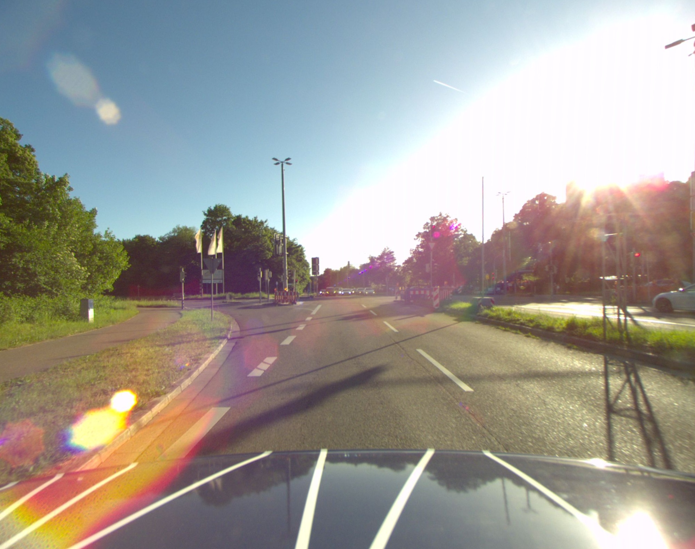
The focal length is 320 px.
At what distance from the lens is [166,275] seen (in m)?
73.0

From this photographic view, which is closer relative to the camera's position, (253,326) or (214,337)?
(214,337)

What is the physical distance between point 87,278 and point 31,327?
15778 mm

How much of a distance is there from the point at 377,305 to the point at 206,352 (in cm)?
1795

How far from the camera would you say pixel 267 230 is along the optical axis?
71.6 meters

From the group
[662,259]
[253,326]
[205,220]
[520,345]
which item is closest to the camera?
[520,345]

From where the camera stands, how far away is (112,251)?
23.1m

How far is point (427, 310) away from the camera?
62.9 ft

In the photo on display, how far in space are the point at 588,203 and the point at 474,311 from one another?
6767 millimetres

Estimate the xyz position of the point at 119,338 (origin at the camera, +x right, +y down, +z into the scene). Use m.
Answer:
(-7.70, 2.15, 9.98)

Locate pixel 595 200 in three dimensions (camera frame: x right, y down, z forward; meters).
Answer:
(5.28, -1.56, 7.32)

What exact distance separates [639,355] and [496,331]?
14.4 feet

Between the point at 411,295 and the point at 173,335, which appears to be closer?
the point at 173,335

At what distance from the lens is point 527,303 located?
2407 centimetres

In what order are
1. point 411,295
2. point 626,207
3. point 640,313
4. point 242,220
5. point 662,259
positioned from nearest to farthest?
point 626,207 → point 640,313 → point 411,295 → point 662,259 → point 242,220

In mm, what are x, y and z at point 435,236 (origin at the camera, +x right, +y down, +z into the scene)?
(18556, -7924, 70445)

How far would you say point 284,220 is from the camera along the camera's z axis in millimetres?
31971

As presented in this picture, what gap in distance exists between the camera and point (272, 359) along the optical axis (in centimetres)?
730

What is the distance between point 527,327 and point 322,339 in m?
6.26

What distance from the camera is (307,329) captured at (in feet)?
40.5

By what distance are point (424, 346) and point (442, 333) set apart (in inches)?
87.6

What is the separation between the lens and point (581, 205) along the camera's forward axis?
806 centimetres
